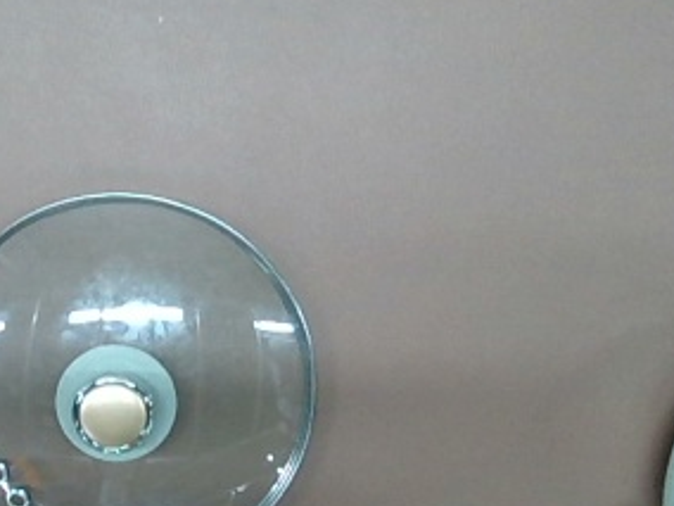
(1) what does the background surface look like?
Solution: It's a plain, smooth brownish-grey surface.
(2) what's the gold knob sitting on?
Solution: It's on a pale green disc in the middle of the clear glass lid.
(3) distance from camera to the lid at column 122, row 386, in m? Number only.
Solution: 0.515
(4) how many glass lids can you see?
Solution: Just one
(5) What depth would a depth sensor at the camera report for pixel column 568, row 10, in m? Number only.
Solution: 0.577
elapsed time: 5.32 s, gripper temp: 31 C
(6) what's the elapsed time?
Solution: 5.32 s
